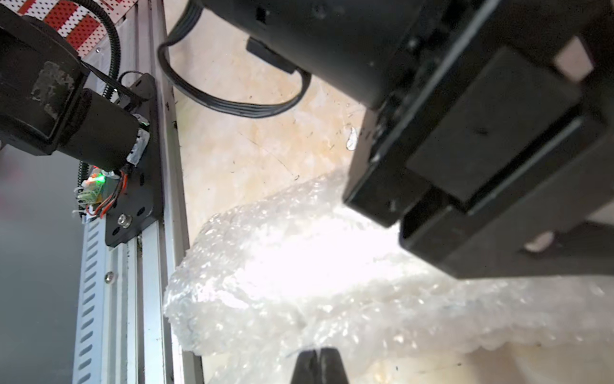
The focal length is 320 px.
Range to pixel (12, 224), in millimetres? 482 millimetres
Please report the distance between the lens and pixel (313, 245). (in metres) 0.134 metres
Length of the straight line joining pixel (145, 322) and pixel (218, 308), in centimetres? 15.9 centimetres
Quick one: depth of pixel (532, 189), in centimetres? 6.1 centimetres
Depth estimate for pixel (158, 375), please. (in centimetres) 23.7 centimetres
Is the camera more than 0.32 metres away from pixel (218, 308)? No
